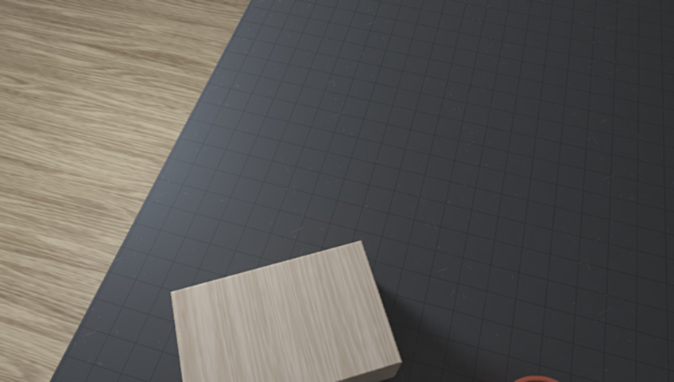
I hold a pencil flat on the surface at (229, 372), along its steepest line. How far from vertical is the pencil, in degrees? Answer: 90 deg
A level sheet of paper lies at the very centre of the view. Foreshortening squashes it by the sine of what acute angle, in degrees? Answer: 61 deg
